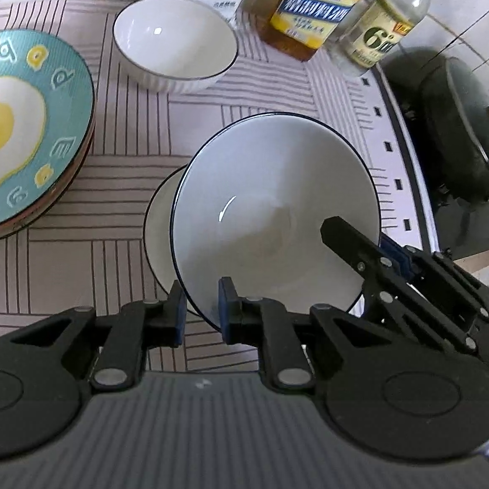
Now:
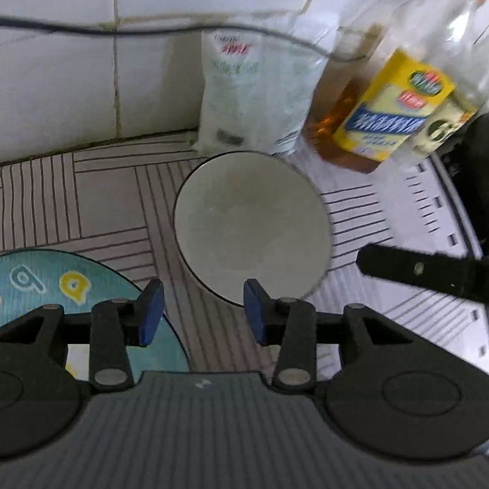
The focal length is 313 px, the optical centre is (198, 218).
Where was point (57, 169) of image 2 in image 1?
[52, 7]
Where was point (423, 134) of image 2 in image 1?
[360, 40]
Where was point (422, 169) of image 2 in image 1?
[367, 83]
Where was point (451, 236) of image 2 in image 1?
[386, 142]
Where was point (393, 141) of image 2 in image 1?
[320, 28]
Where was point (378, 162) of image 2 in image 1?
[312, 50]
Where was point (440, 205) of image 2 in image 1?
[379, 115]
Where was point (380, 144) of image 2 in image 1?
[309, 29]
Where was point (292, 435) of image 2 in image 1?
on the gripper
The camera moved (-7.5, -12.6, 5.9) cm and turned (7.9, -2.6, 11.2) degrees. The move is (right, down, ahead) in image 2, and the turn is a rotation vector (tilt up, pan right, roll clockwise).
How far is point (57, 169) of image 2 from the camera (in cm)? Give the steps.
In image 1: (52, 7)
Lens distortion: too large to triangulate
Estimated depth ≈ 25.1 cm
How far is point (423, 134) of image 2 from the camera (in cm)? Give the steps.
In image 1: (360, 40)
Lens distortion: too large to triangulate
Estimated depth ≈ 27.6 cm
